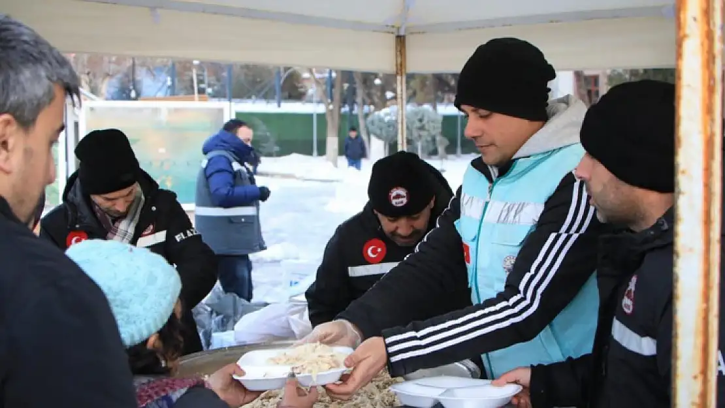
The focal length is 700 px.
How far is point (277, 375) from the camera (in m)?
1.678
